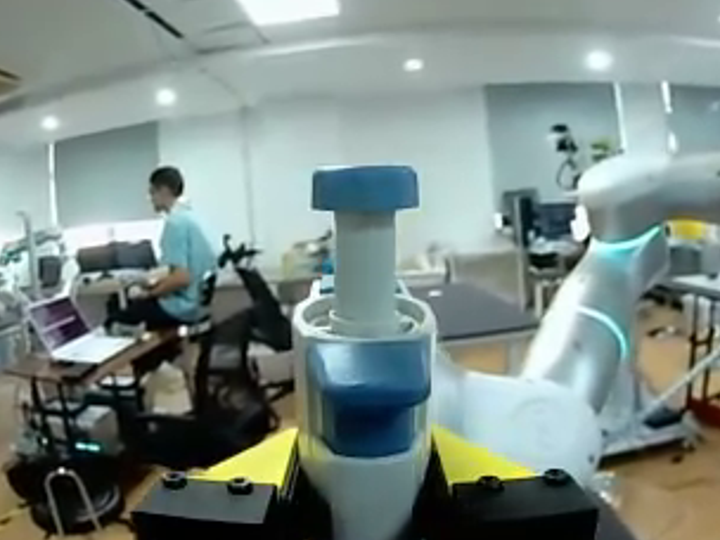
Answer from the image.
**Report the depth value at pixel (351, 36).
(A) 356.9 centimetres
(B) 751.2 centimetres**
(A) 356.9 centimetres

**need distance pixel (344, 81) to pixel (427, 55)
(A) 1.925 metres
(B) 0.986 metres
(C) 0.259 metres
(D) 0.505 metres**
(B) 0.986 metres

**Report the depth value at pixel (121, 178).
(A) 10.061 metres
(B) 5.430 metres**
(B) 5.430 metres

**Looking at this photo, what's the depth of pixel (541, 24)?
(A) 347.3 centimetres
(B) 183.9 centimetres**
(A) 347.3 centimetres

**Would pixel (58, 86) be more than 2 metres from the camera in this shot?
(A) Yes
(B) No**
(A) Yes

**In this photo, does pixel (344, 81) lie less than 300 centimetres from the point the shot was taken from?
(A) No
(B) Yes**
(A) No

